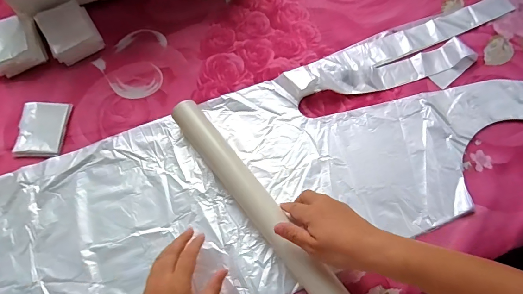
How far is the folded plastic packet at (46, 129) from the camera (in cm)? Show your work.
Edges: (13, 154), (71, 105)
Actual size ≈ 11.3 cm
Size in the image = √((71 - 13)² + (154 - 105)²) = 76 px
Focal length ≈ 320 px
Depth = focal length × actual size / size in the image = 320 × 11.3 / 76 = 47.6 cm
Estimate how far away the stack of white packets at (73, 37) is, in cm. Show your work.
Edges: (54, 6), (82, 60)
Actual size ≈ 9.7 cm
Size in the image = √((82 - 54)² + (60 - 6)²) = 61 px
Depth = focal length × actual size / size in the image = 320 × 9.7 / 61 = 50.9 cm
